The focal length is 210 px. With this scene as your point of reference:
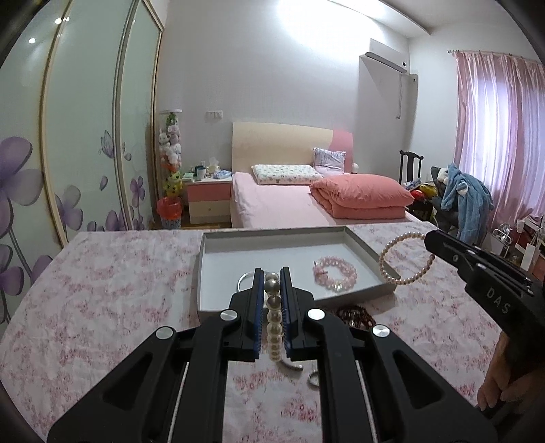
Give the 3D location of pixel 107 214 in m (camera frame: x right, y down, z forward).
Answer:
(-1.095, -0.044, 1.086)

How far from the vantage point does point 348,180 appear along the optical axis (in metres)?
1.423

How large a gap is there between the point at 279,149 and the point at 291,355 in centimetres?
232.8

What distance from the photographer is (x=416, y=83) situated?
84.14 inches

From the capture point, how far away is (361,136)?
245.4 centimetres

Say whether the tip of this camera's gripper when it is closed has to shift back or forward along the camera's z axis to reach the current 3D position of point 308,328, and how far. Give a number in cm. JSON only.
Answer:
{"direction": "back", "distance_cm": 5.9}

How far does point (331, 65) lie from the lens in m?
1.983

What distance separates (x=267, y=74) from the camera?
1.911 meters

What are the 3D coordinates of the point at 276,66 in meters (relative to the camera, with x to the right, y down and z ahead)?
(0.052, -1.727, 1.889)

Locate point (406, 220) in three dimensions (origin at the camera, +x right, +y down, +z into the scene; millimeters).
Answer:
(1037, -9, 1382)

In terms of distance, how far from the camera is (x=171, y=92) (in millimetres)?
1748

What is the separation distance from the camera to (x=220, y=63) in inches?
68.78

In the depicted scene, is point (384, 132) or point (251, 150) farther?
point (384, 132)

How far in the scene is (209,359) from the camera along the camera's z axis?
2.03 inches

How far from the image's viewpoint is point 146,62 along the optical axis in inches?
50.72

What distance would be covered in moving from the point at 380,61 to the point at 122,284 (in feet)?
10.841

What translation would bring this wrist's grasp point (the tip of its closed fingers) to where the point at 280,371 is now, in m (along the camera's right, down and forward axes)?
(0.010, 0.136, 0.064)

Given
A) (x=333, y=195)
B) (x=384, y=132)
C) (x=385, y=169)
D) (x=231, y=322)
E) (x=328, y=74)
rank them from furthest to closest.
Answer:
(x=385, y=169)
(x=384, y=132)
(x=328, y=74)
(x=333, y=195)
(x=231, y=322)

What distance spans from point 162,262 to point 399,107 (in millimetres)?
3441

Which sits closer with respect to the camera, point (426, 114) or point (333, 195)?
point (333, 195)

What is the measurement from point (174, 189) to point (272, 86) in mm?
1532

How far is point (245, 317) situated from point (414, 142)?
349.3cm

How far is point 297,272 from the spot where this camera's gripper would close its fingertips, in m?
0.247

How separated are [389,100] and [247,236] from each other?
3.134 metres

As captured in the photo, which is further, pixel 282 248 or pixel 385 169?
pixel 385 169

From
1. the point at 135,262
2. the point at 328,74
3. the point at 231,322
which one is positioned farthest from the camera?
the point at 328,74

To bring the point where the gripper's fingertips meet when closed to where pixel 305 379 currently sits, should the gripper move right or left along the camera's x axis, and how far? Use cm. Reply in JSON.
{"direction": "right", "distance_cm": 3.8}
